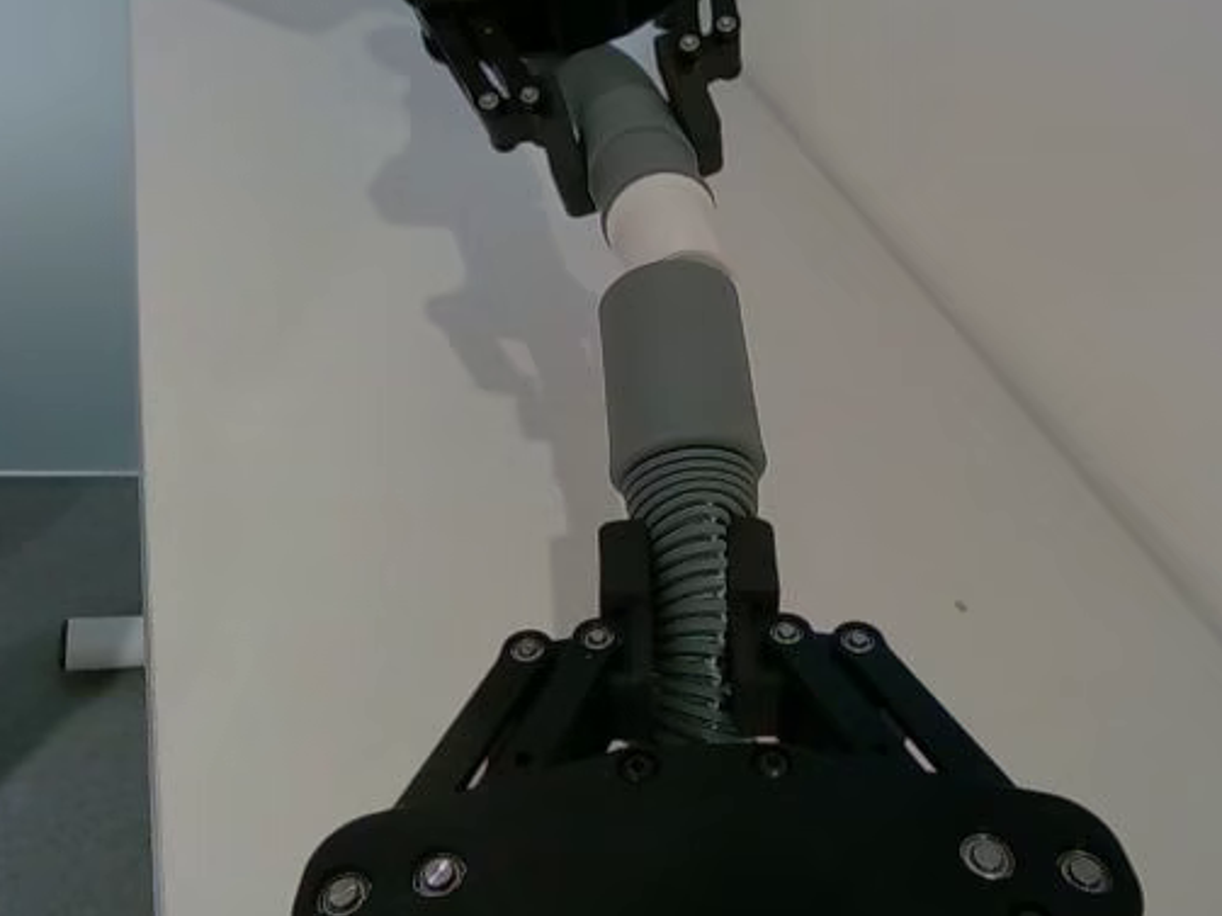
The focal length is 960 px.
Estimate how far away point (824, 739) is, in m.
0.139
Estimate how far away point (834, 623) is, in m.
0.384
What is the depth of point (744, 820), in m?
0.113
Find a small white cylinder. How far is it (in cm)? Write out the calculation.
Pixel: (662, 212)
Opposite edges: (606, 219), (712, 222)
Span in pixels = sqrt((712 - 606)**2 + (222 - 219)**2) = 106 px
True span ~ 2.4 cm
Depth = focal length * true span / span in pixels = 960 * 2.4 / 106 = 21.7 cm
